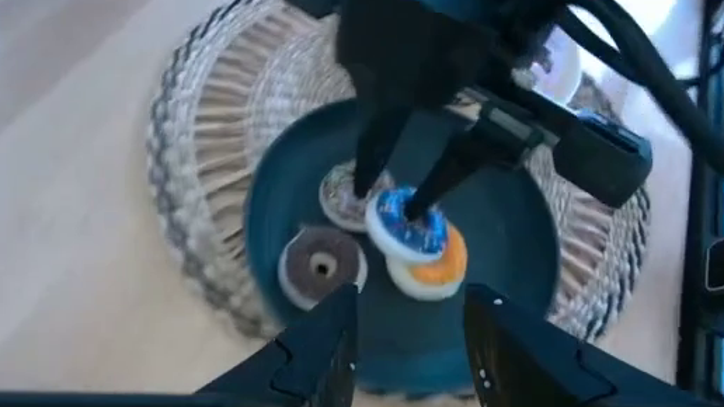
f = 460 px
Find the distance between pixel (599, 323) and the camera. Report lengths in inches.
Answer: That's 11.7 inches.
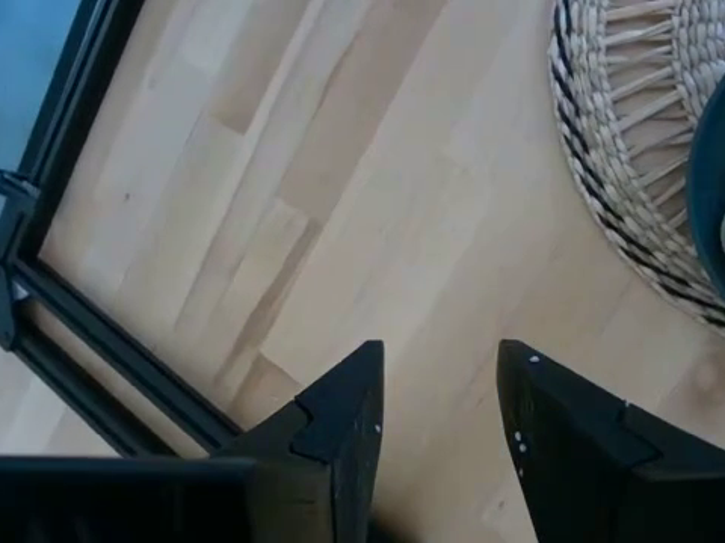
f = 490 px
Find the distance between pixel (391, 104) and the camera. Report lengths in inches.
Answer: That's 12.8 inches.
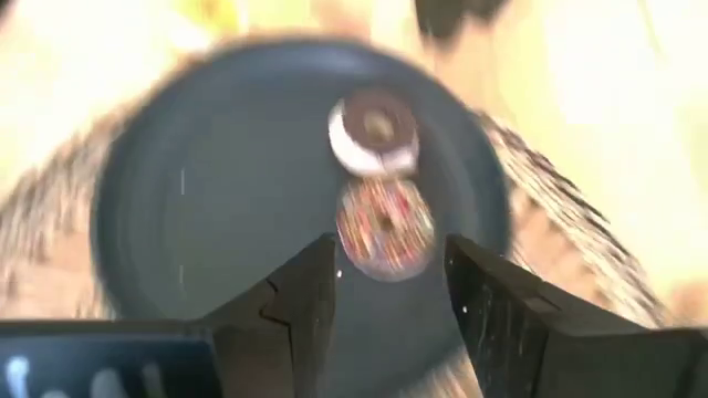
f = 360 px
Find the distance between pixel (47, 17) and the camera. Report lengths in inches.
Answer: That's 8.9 inches.
